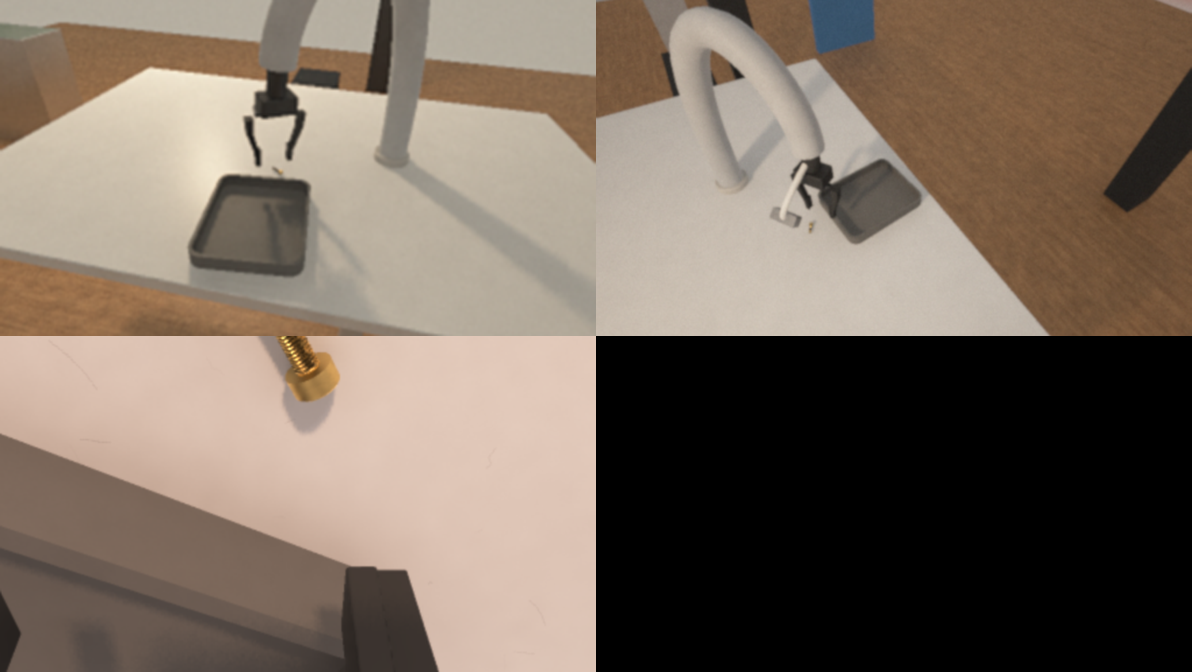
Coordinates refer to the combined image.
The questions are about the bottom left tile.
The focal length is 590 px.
Q: The bolt at 306,365: how far in front of the fingers, along the direction the hand points?
(a) 45 mm
(b) 25 mm
(c) 14 mm
A: a
Q: Looking at the image, does the bolt at 306,365 sit to the right of the end effector?
(a) Yes
(b) No
A: a
